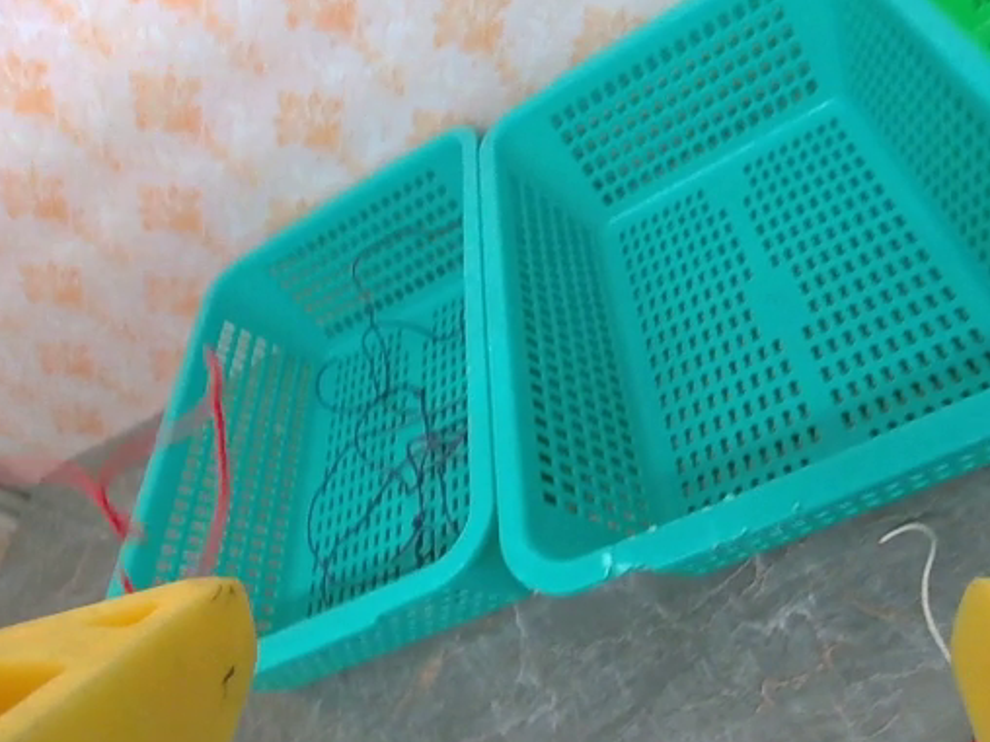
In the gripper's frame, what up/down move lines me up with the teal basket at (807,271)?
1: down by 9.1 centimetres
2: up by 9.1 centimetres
1
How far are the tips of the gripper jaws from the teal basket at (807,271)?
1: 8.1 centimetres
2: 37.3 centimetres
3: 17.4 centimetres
2
